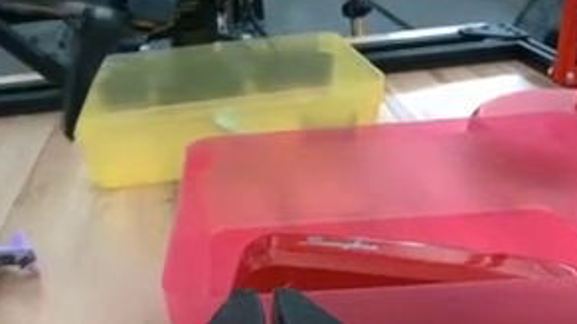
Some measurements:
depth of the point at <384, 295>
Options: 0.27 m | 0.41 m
0.27 m
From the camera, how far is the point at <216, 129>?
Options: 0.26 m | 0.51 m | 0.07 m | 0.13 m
0.51 m
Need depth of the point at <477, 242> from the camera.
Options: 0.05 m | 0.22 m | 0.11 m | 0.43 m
0.43 m
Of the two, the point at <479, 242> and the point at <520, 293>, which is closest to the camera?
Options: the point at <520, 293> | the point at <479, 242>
the point at <520, 293>
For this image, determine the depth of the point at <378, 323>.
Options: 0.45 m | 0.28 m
0.28 m
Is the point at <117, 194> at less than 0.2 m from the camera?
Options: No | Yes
No
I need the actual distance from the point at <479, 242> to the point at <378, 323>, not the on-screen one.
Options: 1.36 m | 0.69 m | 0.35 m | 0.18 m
0.18 m
